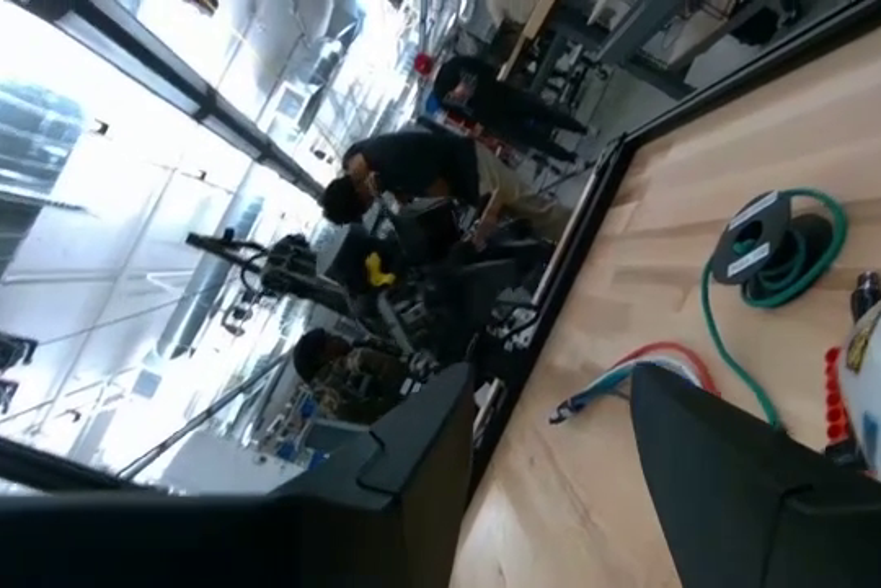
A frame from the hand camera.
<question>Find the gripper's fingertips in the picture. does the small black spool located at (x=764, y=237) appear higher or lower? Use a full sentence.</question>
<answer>The small black spool located at (x=764, y=237) is higher in the picture.</answer>
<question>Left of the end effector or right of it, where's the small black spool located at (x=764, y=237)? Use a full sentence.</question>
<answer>Horizontally, the small black spool located at (x=764, y=237) is offset from the gripper to the right.</answer>
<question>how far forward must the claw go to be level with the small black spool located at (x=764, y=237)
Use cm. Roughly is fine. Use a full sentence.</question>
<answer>Moving straight along its axis, the tool tip reaches the level of the small black spool located at (x=764, y=237) after 22 cm.</answer>
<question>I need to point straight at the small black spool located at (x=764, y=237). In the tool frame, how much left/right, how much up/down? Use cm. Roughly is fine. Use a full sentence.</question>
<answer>To line the gripper up with the small black spool located at (x=764, y=237) in its own frame, it should move 14 cm to the right and 3 cm down.</answer>
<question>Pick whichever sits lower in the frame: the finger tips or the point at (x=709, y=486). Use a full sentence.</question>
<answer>In the frame, the point at (x=709, y=486) appears lower than the finger tips.</answer>
